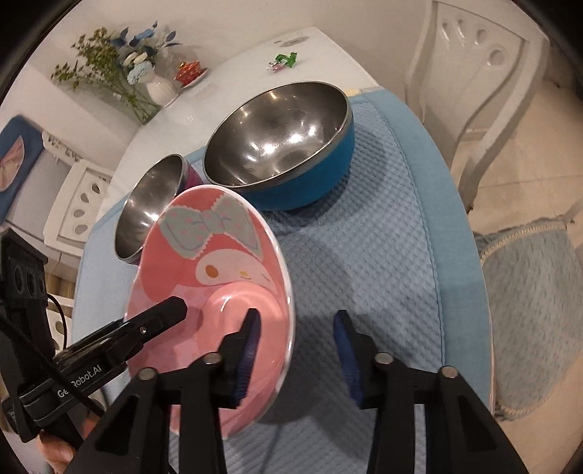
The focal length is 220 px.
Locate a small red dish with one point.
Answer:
[190,71]

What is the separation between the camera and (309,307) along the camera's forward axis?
0.494 feet

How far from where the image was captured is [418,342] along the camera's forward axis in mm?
116

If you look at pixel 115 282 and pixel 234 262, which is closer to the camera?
pixel 234 262

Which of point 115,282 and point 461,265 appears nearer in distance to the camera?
point 461,265

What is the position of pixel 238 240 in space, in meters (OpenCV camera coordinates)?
(-0.034, -0.012, 0.137)

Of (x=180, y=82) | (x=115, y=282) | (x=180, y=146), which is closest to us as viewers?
(x=115, y=282)

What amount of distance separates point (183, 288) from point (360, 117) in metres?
0.229

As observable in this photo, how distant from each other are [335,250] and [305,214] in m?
0.040

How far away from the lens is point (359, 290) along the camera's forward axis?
0.464 ft

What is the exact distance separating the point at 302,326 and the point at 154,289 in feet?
0.381

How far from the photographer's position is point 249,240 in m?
0.130

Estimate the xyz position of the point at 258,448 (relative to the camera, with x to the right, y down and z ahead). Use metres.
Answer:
(-0.027, 0.145, 0.126)

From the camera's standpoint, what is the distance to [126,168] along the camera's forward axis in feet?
1.585

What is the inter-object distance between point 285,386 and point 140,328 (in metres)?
0.104

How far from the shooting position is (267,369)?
0.474ft

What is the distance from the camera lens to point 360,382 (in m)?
0.069

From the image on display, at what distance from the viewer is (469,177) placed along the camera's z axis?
330 millimetres
